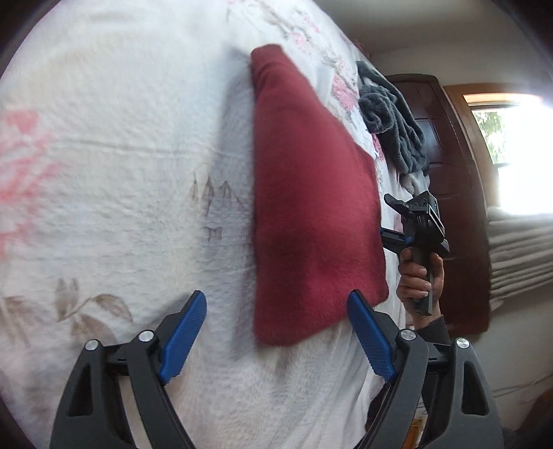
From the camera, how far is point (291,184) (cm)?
16 cm.

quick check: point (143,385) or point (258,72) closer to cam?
Going with point (143,385).

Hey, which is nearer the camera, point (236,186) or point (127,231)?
Going with point (127,231).

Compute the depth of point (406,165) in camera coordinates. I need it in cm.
Depth: 69 cm.

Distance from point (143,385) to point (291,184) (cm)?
Roughly 15 cm in a straight line.

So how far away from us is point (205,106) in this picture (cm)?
Roughly 13 cm.

